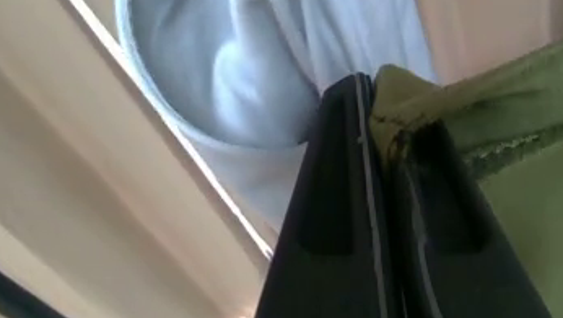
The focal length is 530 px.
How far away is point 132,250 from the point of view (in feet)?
2.472

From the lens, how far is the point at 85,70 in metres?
0.563

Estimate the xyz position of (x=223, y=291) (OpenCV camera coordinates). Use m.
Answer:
(-0.092, 0.218, 0.912)

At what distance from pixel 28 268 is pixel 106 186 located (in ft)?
0.409

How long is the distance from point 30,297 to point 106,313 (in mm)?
370

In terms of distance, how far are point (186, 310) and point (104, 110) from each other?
1.311 ft

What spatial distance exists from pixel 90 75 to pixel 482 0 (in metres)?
0.497

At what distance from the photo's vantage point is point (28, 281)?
2.181ft

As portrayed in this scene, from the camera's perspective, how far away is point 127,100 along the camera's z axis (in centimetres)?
60.1

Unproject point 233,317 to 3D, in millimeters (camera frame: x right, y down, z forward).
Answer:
(-81, 279, 975)

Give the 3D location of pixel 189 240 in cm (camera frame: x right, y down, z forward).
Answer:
(-13.1, 11.7, 79.7)

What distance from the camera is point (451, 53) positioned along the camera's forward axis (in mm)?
715

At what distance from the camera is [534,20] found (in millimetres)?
726

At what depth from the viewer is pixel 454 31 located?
0.692m

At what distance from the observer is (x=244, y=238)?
32.09 inches

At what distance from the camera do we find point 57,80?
0.563 metres
